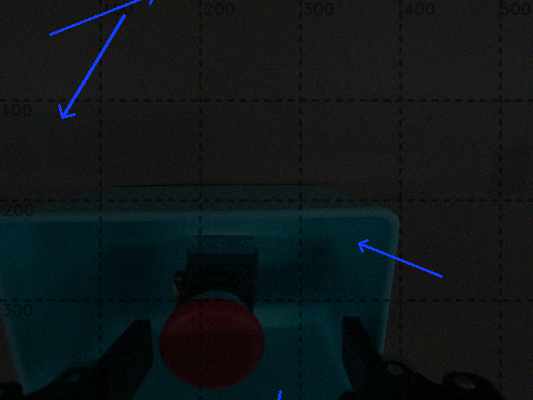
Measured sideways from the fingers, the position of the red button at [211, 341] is 1.0 cm left.
